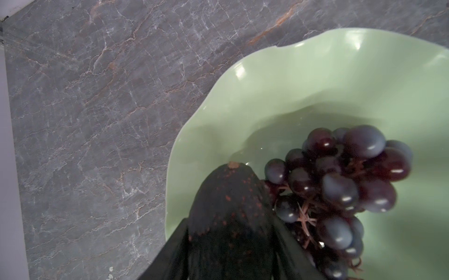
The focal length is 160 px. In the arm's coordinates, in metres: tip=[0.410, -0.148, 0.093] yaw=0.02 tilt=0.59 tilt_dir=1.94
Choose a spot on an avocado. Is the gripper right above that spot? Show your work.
Avocado: pixel (228, 191)
Spot straight below the gripper: (225, 229)
Gap right in the picture ≈ 0.008 m
Gap up in the picture ≈ 0.026 m
Picture right, in the arm's axes = (cos(yaw), sin(yaw)) = (cos(0.02), sin(0.02)) = (1.000, 0.020)
Picture up, in the arm's axes = (-sin(yaw), cos(yaw)) = (-0.020, 1.000)
Move = gap right × picture right + gap up × picture up = 0.008 × (1.000, 0.020) + 0.026 × (-0.020, 1.000) = (0.007, 0.026) m
Goal = tip + move = (0.410, -0.148) + (0.007, 0.026) = (0.417, -0.122) m
Distance to move = √(0.007² + 0.026²) = 0.027 m
Lined up (within 0.02 m)? 0.027 ≥ 0.02, so no
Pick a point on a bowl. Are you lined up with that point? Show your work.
Bowl: pixel (291, 84)
Spot straight below the gripper: (225, 229)
Gap right in the picture ≈ 0.046 m
Gap up in the picture ≈ 0.090 m
Picture right, in the arm's axes = (cos(yaw), sin(yaw)) = (cos(0.02), sin(0.02)) = (1.000, 0.020)
Picture up, in the arm's axes = (-sin(yaw), cos(yaw)) = (-0.020, 1.000)
Move = gap right × picture right + gap up × picture up = 0.046 × (1.000, 0.020) + 0.090 × (-0.020, 1.000) = (0.044, 0.091) m
Goal = tip + move = (0.410, -0.148) + (0.044, 0.091) = (0.454, -0.057) m
Distance to move = √(0.044² + 0.091²) = 0.101 m
Lined up (within 0.02 m)? 0.101 ≥ 0.02, so no
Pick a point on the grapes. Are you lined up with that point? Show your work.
Grapes: pixel (340, 184)
Spot straight below the gripper: (225, 229)
Gap right in the picture ≈ 0.066 m
Gap up in the picture ≈ 0.026 m
Picture right, in the arm's axes = (cos(yaw), sin(yaw)) = (cos(0.02), sin(0.02)) = (1.000, 0.020)
Picture up, in the arm's axes = (-sin(yaw), cos(yaw)) = (-0.020, 1.000)
Move = gap right × picture right + gap up × picture up = 0.066 × (1.000, 0.020) + 0.026 × (-0.020, 1.000) = (0.065, 0.027) m
Goal = tip + move = (0.410, -0.148) + (0.065, 0.027) = (0.475, -0.121) m
Distance to move = √(0.065² + 0.027²) = 0.070 m
Lined up (within 0.02 m)? 0.070 ≥ 0.02, so no
